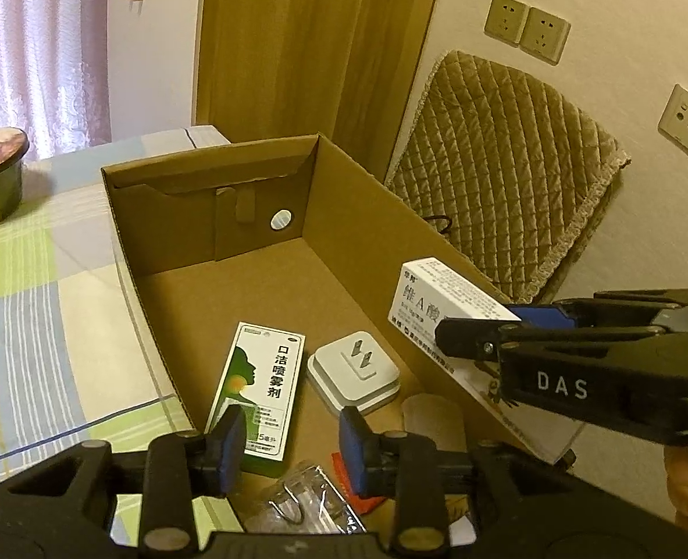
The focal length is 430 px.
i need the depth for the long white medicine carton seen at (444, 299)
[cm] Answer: 21.4
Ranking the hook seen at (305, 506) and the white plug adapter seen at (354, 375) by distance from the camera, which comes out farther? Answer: white plug adapter
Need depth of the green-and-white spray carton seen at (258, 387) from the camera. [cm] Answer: 30.5
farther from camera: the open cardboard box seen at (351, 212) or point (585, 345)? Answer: open cardboard box seen at (351, 212)
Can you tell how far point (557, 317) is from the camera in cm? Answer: 19.5
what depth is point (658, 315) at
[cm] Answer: 14.9
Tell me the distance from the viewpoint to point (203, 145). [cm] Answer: 62.5
